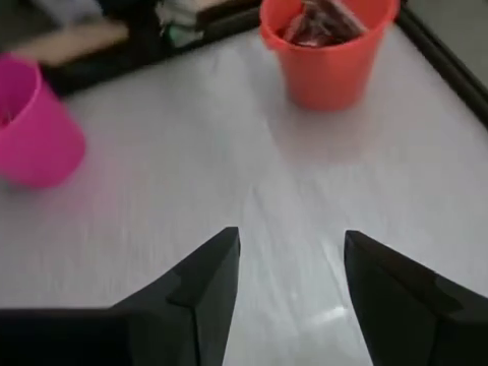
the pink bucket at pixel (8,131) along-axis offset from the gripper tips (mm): 245
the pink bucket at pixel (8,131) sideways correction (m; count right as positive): -0.280
